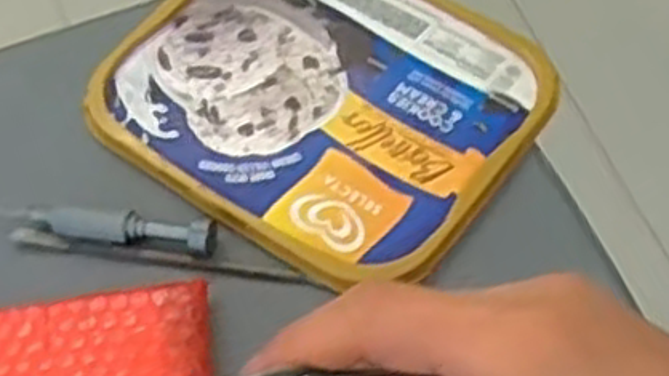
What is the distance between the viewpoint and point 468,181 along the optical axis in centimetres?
48.2

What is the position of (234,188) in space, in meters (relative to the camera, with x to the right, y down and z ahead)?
(-0.046, 0.000, 0.490)

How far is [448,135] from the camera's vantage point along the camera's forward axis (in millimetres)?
497

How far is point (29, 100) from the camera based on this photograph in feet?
1.749

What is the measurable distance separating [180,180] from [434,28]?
0.151 metres

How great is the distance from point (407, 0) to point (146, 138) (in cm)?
15.2

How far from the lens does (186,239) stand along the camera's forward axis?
0.467m

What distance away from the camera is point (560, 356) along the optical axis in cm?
25.7

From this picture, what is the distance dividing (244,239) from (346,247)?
0.157 ft

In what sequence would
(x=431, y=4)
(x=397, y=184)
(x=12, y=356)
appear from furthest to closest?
1. (x=431, y=4)
2. (x=397, y=184)
3. (x=12, y=356)

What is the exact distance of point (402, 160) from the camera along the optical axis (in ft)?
1.617

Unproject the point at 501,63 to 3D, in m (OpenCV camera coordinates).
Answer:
(0.081, -0.061, 0.522)

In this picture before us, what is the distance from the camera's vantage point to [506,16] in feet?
4.610

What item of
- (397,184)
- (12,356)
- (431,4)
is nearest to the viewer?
(12,356)

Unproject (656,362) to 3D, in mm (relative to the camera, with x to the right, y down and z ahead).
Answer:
(80, 43, 264)

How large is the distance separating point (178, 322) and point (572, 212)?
0.597ft

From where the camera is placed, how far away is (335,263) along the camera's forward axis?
18.39 inches

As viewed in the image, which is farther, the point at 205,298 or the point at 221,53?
the point at 221,53

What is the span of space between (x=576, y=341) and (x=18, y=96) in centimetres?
36.1

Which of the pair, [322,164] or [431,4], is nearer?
[322,164]

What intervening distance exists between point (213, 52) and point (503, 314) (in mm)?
306

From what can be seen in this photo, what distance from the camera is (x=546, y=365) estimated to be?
256mm

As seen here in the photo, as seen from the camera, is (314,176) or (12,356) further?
(314,176)
